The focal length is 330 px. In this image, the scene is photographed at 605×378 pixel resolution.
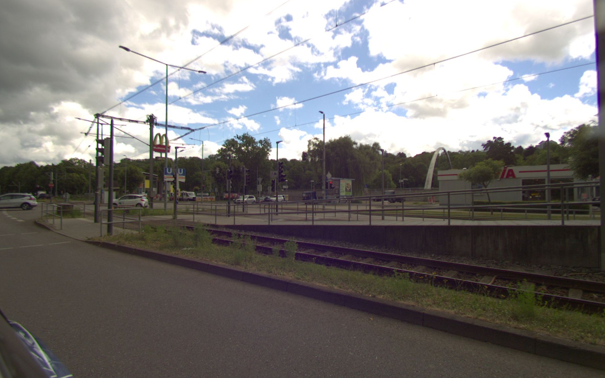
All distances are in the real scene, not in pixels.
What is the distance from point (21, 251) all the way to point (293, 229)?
814 centimetres

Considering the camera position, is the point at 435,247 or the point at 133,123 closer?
the point at 435,247

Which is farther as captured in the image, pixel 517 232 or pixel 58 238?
pixel 58 238

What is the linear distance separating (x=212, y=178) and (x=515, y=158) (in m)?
69.9

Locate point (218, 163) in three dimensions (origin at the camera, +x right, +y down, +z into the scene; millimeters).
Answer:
(-18478, -5340, 71470)

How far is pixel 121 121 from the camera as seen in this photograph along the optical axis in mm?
25521

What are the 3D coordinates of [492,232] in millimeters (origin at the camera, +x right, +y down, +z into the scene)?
(4621, 1018, 8018)

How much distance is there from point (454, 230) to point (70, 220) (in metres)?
20.0

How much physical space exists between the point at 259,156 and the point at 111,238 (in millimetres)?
67686

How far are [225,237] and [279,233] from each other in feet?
6.86

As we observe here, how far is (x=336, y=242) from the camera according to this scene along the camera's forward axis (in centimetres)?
1105

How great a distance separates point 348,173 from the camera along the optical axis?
65.0 meters

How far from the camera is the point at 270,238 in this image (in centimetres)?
1223

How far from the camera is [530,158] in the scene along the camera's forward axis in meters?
69.7

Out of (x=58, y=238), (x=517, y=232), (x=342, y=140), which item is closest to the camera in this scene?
(x=517, y=232)

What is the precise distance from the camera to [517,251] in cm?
767

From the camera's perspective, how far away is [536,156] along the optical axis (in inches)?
2715

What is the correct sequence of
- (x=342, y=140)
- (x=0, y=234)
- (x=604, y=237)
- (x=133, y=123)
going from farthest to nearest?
(x=342, y=140)
(x=133, y=123)
(x=0, y=234)
(x=604, y=237)

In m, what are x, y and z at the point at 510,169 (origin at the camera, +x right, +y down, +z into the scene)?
(22.27, -2.00, 35.24)

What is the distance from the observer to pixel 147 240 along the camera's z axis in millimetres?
8527

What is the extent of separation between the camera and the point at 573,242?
702 cm

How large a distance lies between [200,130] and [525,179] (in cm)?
3299

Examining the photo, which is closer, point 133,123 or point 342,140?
point 133,123
